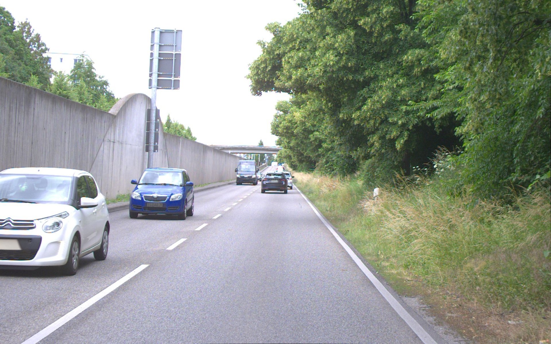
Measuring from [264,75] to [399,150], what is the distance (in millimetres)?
5169

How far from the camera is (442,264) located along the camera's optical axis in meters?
14.4

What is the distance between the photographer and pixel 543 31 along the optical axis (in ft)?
43.6

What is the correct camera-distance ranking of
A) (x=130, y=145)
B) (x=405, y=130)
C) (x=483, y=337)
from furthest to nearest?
(x=130, y=145), (x=405, y=130), (x=483, y=337)

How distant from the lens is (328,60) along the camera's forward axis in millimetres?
28718

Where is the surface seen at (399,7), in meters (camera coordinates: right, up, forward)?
(3.58, 4.56, 28.05)

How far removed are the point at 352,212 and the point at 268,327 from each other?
90.1 ft

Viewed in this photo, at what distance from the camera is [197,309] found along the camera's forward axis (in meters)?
10.6

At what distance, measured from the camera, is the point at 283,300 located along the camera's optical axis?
11.6m

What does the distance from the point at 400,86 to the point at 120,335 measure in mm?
20338

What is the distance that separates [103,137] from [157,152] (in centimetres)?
1247

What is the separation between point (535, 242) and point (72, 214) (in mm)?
6586

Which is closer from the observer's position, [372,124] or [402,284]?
[402,284]

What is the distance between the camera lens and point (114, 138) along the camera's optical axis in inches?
1431

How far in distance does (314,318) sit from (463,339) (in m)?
1.74

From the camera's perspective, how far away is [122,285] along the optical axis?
12.9m

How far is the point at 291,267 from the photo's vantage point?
1594cm

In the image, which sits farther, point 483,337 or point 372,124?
point 372,124

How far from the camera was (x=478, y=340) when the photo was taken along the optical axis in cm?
892

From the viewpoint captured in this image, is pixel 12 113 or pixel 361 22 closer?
pixel 12 113

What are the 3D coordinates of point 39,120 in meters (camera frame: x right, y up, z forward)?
(-6.08, 1.23, 25.49)

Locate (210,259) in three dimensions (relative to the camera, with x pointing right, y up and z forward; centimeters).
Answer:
(-110, -158, 1712)

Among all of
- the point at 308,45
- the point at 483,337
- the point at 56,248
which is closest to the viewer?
the point at 483,337
